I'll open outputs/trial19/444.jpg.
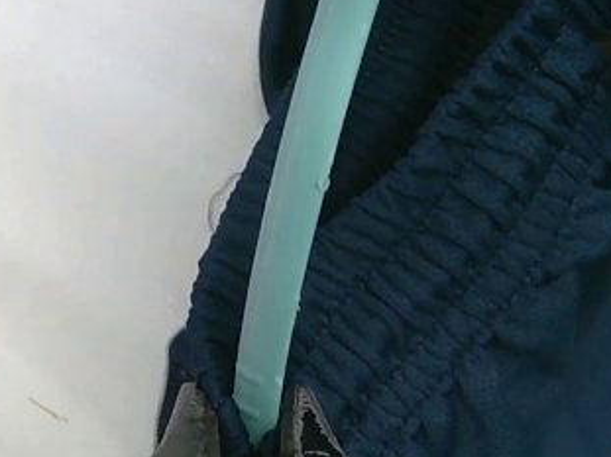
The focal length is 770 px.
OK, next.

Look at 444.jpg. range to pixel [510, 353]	17.8 cm
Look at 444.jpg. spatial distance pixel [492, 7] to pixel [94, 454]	31.3 cm
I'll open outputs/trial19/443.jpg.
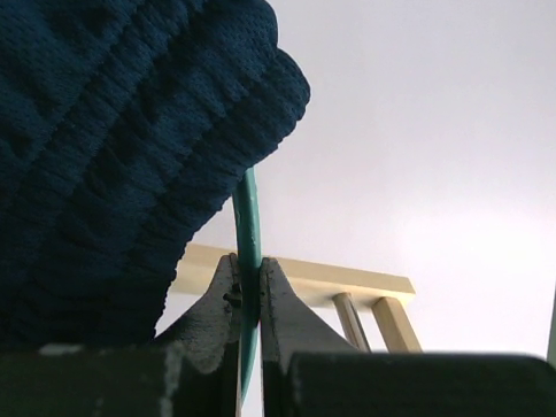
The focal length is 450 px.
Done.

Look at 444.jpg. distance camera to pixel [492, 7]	17.6 cm
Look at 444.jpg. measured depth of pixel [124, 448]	38.9 cm
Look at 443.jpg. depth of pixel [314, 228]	37.0 cm
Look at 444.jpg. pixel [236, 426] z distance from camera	11.5 cm
